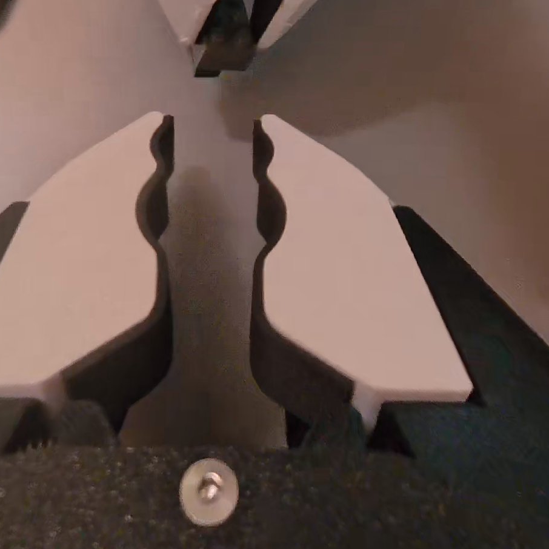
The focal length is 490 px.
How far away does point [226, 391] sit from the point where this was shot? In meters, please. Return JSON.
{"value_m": 0.16}

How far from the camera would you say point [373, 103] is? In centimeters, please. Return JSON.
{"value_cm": 18}

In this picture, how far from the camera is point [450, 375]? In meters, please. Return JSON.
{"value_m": 0.07}

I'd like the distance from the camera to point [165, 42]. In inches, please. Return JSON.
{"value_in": 6}

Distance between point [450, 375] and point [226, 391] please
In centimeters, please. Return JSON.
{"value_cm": 9}

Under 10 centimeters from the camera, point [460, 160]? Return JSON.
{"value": false}

